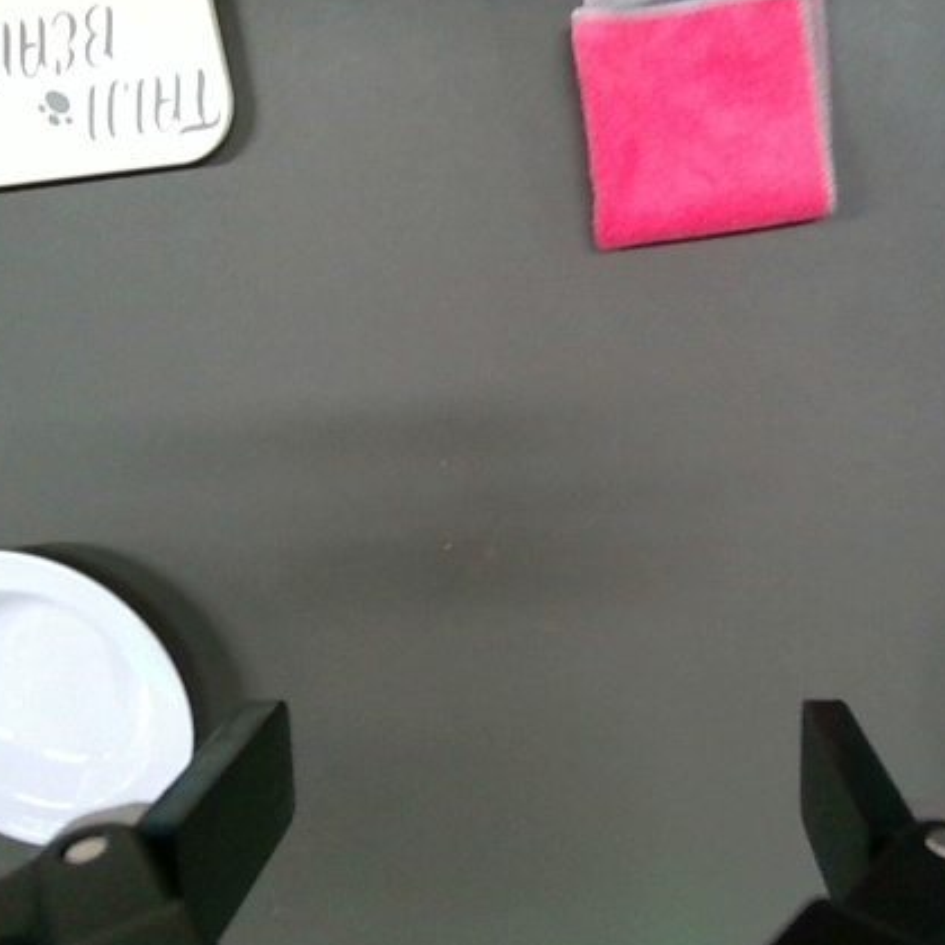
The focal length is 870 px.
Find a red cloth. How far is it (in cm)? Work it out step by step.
Position in the image: (705, 115)
Endpoints: (583, 117), (832, 89)
Apparent size = √((832 − 583)² + (117 − 89)²) = 251 px
Real size ≈ 12.3 cm
Depth = focal length × real size / apparent size = 870 × 12.3 / 251 = 42.6 cm
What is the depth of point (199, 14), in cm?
45.8
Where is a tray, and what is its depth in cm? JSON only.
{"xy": [19, 39], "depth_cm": 47.2}
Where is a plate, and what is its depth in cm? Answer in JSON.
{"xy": [28, 694], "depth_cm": 58.8}
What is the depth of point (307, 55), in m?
0.460
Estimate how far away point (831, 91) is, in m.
0.435
